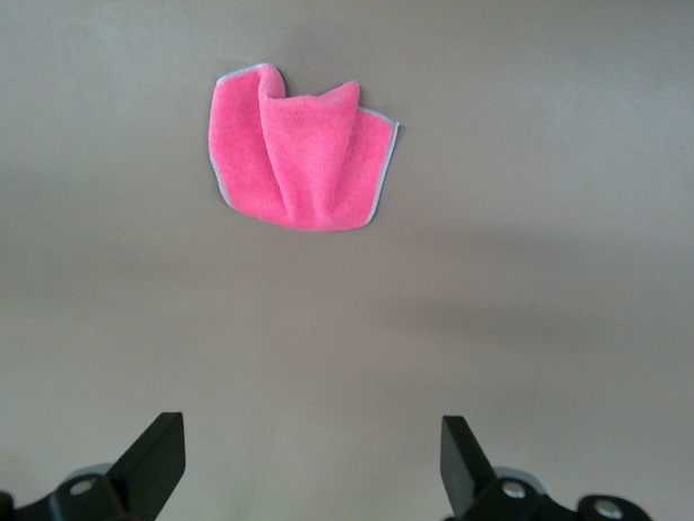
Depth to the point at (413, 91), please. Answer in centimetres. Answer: 47.4 centimetres
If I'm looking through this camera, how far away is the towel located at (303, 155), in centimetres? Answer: 45.7 centimetres
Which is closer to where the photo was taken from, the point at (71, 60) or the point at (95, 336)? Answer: the point at (71, 60)
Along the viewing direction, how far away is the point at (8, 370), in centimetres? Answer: 57.0 centimetres
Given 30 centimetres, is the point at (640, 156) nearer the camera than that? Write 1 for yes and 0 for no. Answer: 0
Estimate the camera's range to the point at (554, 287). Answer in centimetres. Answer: 53.4 centimetres
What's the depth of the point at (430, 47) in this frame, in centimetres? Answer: 46.1 centimetres
